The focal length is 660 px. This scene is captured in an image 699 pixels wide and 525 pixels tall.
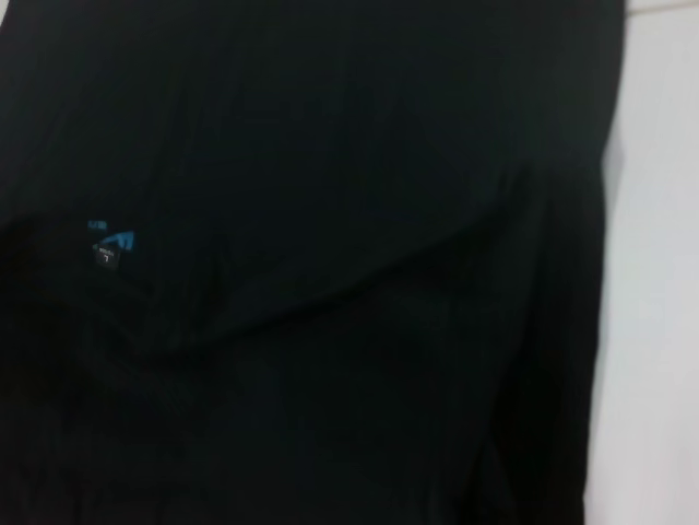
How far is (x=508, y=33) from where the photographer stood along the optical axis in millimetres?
349

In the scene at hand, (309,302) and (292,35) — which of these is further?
(292,35)

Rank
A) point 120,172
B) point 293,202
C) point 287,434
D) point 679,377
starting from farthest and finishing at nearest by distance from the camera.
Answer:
point 120,172 > point 293,202 > point 287,434 > point 679,377

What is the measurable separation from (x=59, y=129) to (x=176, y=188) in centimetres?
14.2

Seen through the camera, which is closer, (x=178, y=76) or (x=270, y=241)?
(x=270, y=241)

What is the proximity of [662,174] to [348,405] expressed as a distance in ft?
0.55

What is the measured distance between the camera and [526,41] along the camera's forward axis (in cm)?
34.1

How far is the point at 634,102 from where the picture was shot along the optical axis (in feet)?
0.99

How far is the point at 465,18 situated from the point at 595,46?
0.08m

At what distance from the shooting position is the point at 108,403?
35.3 cm

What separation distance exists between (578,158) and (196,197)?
0.712 ft

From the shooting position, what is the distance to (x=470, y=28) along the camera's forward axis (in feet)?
1.19

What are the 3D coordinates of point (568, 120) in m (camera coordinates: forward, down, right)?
(0.310, -0.067, 0.099)

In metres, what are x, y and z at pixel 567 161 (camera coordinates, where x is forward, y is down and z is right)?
(0.303, -0.047, 0.096)

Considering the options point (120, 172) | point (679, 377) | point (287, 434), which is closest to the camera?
point (679, 377)

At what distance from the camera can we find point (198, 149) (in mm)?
413

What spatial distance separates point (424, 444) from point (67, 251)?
271mm

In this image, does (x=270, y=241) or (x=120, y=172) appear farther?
(x=120, y=172)

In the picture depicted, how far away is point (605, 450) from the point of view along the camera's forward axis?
24.4 centimetres

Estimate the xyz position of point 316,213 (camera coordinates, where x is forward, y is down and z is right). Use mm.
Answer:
(350, -27, -21)

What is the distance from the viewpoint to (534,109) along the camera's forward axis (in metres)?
0.32

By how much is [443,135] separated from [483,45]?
2.23 inches

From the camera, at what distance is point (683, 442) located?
0.24 m
